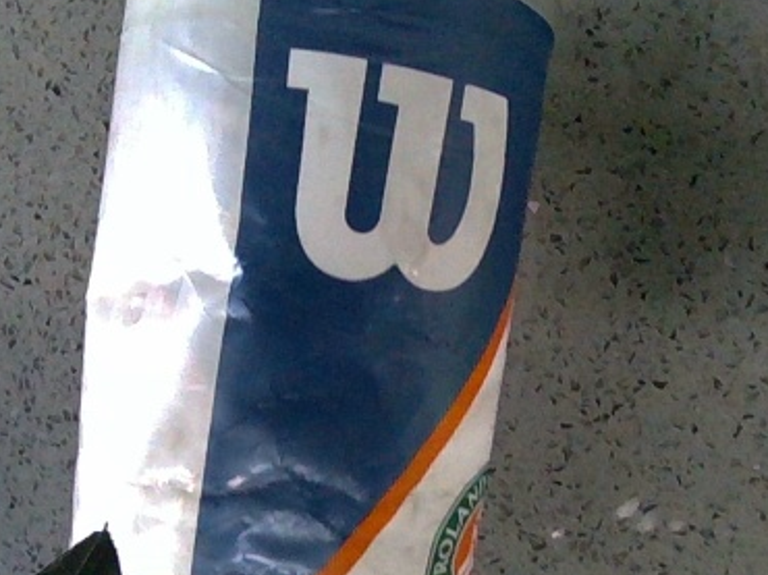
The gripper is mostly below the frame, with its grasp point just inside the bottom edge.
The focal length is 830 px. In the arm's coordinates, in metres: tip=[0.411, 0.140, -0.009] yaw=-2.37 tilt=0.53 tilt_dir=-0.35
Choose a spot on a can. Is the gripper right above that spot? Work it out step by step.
Can: at (331, 63)
Where the gripper would land: (483, 502)
Offset right in the picture ~ -0.019 m
Offset up in the picture ~ 0.063 m
Picture right, in the arm's axes = (cos(yaw), sin(yaw)) = (cos(-2.37), sin(-2.37)) = (-0.717, -0.697)
Picture up, in the arm's axes = (-sin(yaw), cos(yaw)) = (0.697, -0.717)
Move = offset right * picture right + offset up * picture up = -0.019 * (-0.717, -0.697) + 0.063 * (0.697, -0.717) = (0.058, -0.032) m
New position = tip + move = (0.411, 0.140) + (0.058, -0.032) = (0.469, 0.108) m
Length of the move = sqrt(0.058**2 + (-0.032)**2) = 0.066 m
Lined up (within 0.02 m)? 0.066 >= 0.02, so no
